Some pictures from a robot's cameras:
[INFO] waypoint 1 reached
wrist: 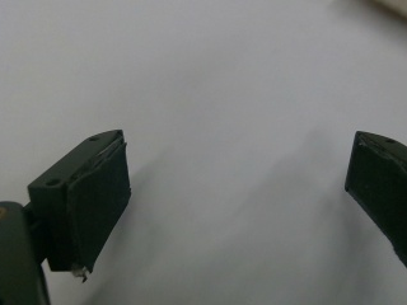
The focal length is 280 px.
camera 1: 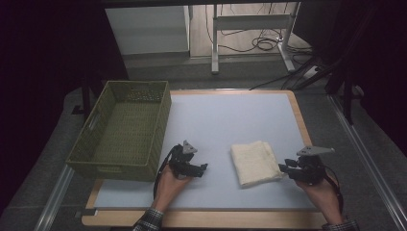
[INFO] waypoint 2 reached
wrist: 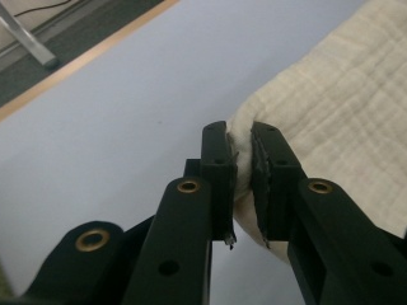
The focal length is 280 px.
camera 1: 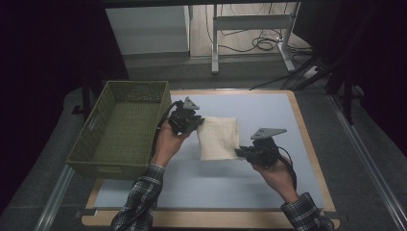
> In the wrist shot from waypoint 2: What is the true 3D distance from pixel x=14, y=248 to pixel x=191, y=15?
12.1 in
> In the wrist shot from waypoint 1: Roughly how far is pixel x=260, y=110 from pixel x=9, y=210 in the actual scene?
3.8 in
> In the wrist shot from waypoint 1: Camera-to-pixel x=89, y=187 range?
2.8 in
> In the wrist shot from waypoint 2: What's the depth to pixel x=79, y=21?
58.1 in
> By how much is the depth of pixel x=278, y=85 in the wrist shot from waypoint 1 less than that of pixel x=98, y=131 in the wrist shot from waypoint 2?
5.9 in
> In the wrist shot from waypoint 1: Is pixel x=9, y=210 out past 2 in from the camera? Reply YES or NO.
YES
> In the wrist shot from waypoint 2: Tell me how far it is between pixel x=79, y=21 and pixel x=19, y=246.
60.8 in
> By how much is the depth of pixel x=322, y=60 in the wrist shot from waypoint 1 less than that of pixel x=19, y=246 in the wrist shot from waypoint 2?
3.8 in
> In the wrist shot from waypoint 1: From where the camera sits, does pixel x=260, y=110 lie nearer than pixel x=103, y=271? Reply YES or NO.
NO
